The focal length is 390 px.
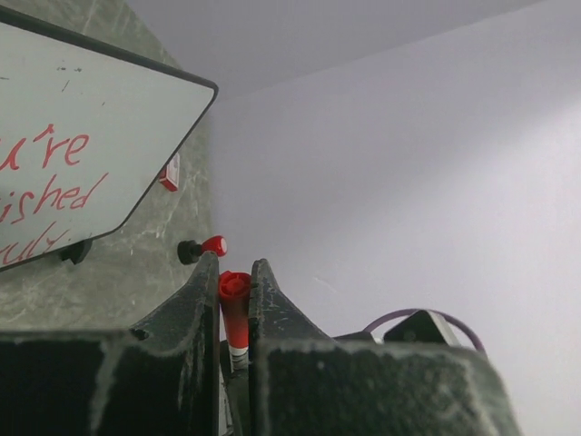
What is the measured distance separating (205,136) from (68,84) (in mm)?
655

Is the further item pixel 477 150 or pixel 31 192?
pixel 477 150

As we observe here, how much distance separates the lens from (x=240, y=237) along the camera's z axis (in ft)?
2.72

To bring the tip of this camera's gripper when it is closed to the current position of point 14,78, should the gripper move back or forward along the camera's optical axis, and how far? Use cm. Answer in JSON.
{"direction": "forward", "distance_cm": 3.7}

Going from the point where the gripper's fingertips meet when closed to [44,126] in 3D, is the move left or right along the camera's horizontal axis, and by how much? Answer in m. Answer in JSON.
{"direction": "left", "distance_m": 0.132}

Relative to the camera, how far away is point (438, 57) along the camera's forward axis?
2.682 feet

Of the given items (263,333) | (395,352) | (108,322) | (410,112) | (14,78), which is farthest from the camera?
(410,112)

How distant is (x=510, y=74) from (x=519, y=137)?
0.13 meters

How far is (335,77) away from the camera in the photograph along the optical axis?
34.26 inches

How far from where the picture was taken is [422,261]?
0.72 m

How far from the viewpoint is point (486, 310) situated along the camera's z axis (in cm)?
67.7

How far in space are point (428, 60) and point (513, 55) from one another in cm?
15.0

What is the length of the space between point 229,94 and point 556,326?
0.77 m

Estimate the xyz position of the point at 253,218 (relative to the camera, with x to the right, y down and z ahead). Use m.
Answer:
(-0.080, 0.001, 0.834)

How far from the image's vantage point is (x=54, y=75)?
205 millimetres

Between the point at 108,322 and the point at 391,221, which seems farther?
the point at 391,221

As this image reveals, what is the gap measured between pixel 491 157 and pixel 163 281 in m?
0.61

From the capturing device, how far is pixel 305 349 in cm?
3.6

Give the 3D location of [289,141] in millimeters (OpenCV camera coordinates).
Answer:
(-5, -167, 859)

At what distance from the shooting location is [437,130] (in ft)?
2.56

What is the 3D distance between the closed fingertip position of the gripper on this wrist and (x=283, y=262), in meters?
0.65

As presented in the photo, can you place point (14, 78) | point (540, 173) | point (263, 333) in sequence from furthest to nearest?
point (540, 173)
point (14, 78)
point (263, 333)

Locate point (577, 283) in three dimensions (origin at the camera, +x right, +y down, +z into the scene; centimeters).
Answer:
(45.2, 10.4, 65.3)

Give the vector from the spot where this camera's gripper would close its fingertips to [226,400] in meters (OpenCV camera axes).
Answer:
(-0.011, 0.066, 0.032)

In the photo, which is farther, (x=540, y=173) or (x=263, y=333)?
(x=540, y=173)

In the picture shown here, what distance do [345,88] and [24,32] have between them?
75.1cm

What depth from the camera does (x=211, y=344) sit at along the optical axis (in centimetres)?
9.7
